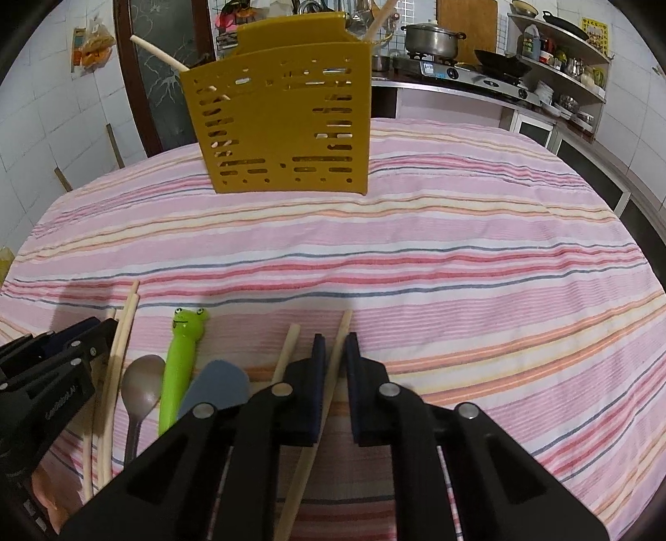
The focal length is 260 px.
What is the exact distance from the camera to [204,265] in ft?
0.532

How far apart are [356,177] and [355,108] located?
61mm

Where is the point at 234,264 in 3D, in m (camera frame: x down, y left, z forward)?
(-0.004, 0.064, 0.160)

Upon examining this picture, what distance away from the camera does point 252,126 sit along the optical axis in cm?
17.7

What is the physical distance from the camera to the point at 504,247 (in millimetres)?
161

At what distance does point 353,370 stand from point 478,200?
7.56 inches

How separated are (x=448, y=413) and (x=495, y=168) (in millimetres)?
286

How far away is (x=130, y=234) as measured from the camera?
19.4 centimetres

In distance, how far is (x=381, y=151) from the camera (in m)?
0.260

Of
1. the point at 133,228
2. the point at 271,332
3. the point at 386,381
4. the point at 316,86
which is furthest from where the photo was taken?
the point at 133,228

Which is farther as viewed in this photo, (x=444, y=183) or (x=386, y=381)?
(x=444, y=183)

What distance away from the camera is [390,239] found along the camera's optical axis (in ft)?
0.555

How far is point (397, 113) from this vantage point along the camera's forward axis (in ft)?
2.748

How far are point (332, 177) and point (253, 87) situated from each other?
0.334ft

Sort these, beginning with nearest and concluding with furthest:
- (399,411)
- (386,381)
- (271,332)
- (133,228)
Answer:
1. (399,411)
2. (386,381)
3. (271,332)
4. (133,228)

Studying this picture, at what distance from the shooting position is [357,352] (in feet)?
0.344

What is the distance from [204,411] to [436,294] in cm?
12.9

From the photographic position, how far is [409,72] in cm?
83.4

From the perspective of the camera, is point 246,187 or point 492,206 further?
point 246,187

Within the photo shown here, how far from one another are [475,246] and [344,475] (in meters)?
0.162

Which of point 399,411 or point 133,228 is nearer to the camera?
point 399,411

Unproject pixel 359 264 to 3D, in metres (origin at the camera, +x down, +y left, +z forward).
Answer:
(-0.003, -0.016, 0.156)

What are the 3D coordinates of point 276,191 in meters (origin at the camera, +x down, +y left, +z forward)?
(-0.072, 0.052, 0.225)
